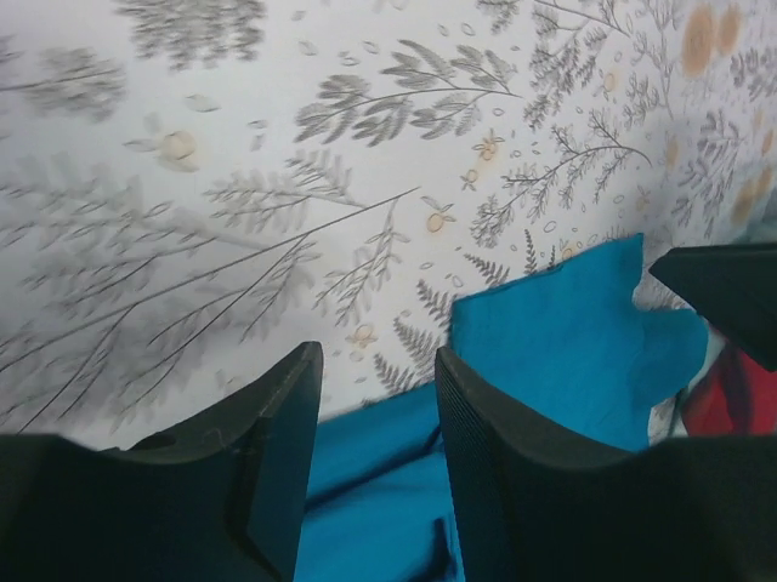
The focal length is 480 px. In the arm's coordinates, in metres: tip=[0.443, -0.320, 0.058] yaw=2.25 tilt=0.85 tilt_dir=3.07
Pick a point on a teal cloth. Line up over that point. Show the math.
Teal cloth: pixel (560, 338)
Spot straight below the gripper: (308, 317)
Error right in the picture ≈ 0.159 m
Error up in the picture ≈ -0.045 m
Picture right, in the arm's axes = (cos(yaw), sin(yaw)) = (cos(2.25), sin(2.25)) = (-0.628, 0.778)
Picture up, in the arm's axes = (-sin(yaw), cos(yaw)) = (-0.778, -0.628)
Move = error right × picture right + error up × picture up = 0.159 × (-0.628, 0.778) + (-0.045) × (-0.778, -0.628) = (-0.065, 0.152) m
New position = tip + move = (0.443, -0.320) + (-0.065, 0.152) = (0.378, -0.168) m
Distance to move = √((-0.065)² + 0.152²) = 0.165 m
Lined up already (within 0.02 m)? 0.165 ≥ 0.02, so no
